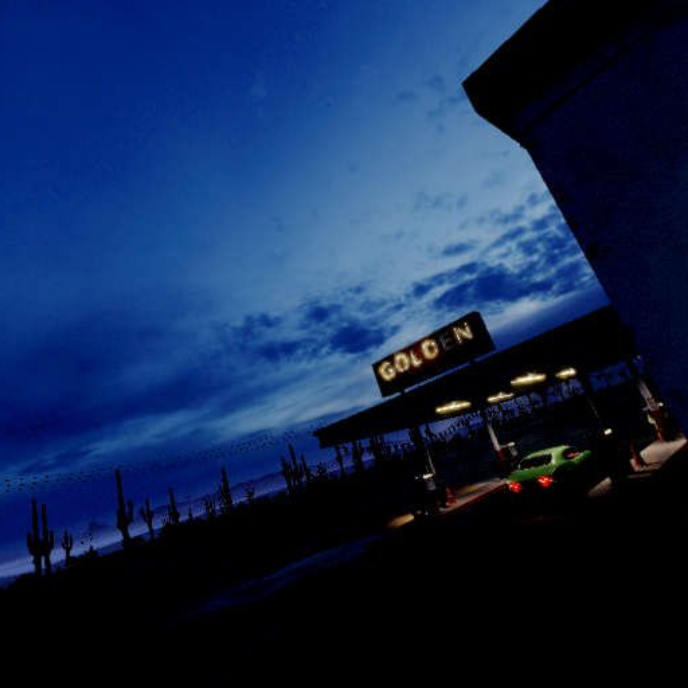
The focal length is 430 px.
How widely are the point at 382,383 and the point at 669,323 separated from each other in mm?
17763

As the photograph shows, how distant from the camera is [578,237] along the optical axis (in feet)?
5.73

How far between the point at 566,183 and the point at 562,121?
0.84ft

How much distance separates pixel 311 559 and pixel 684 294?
59.2 ft

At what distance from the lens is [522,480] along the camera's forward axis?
49.8ft

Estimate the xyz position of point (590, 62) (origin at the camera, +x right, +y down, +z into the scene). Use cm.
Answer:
(95, -109, 170)

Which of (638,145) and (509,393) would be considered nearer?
(638,145)

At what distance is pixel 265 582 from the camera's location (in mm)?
15390

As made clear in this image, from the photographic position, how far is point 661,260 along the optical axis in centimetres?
157

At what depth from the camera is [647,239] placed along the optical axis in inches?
62.9

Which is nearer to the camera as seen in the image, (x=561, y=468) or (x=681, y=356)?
(x=681, y=356)

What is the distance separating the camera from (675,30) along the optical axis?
5.01 feet

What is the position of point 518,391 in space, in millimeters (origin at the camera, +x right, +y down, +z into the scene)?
(10107, 2782, 26005)

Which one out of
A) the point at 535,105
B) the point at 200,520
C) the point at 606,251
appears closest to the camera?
the point at 606,251

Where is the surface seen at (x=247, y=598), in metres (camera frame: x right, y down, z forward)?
(-3.11, 8.13, 13.79)

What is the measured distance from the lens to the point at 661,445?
18730mm

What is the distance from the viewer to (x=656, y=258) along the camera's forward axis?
1.58 metres

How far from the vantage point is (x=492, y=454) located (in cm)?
3990

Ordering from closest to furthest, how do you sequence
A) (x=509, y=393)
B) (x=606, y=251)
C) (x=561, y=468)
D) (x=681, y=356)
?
(x=681, y=356) → (x=606, y=251) → (x=561, y=468) → (x=509, y=393)

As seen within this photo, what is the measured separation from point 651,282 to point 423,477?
59.1ft

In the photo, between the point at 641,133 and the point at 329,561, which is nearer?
the point at 641,133

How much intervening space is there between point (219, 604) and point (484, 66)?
16394 mm

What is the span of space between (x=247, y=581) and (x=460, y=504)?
9.18 metres
